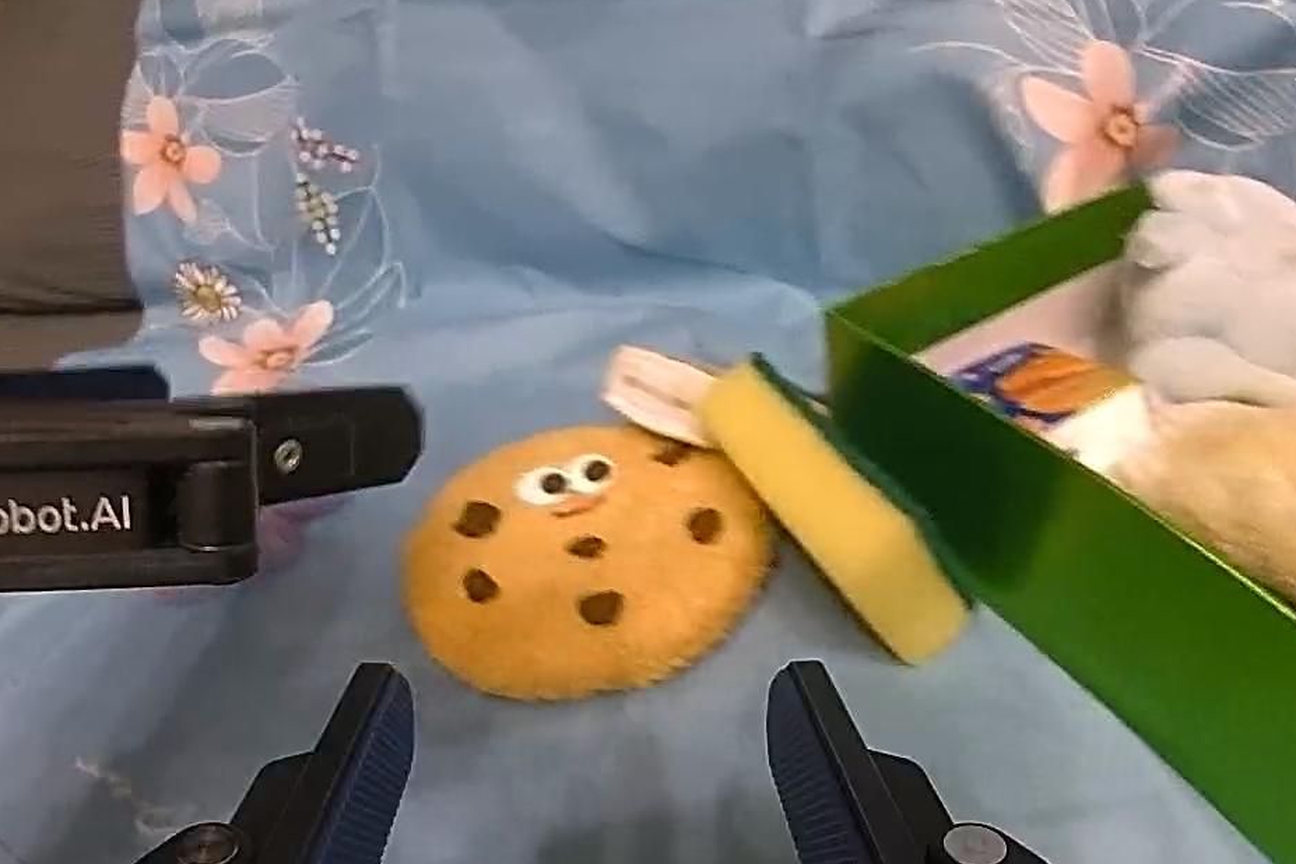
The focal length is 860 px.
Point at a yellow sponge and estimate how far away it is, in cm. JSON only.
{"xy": [822, 490], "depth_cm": 22.1}
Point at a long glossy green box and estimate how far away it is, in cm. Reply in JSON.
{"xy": [1242, 648], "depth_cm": 15.1}
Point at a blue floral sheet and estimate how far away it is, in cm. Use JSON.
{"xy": [674, 23], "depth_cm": 38.5}
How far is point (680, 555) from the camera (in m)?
0.27
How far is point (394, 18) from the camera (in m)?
0.45
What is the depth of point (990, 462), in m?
0.22
